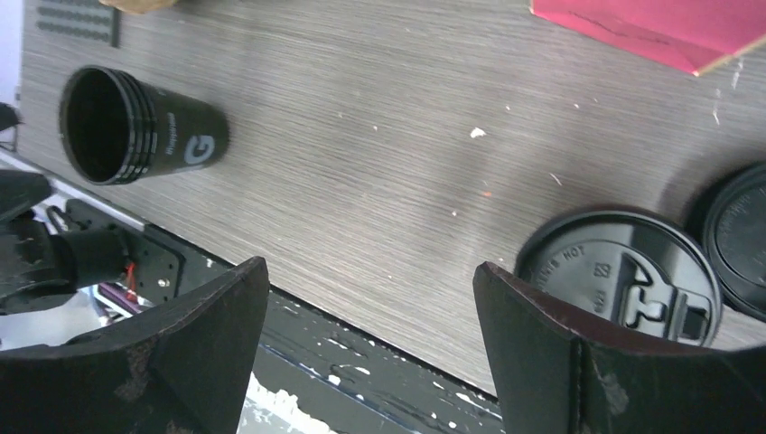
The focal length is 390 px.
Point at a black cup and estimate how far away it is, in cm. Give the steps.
Position in the image: (139, 130)
Endpoints: (144, 83), (144, 177)
Apparent span = 177 - 83 = 94 px
Real span ≈ 7.1 cm
Depth = focal length · real span / apparent span = 390 · 7.1 / 94 = 29.5 cm
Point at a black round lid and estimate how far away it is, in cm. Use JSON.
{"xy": [610, 258], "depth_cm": 17.7}
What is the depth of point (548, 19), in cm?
26.0
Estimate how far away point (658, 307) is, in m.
0.17
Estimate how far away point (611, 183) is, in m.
0.26
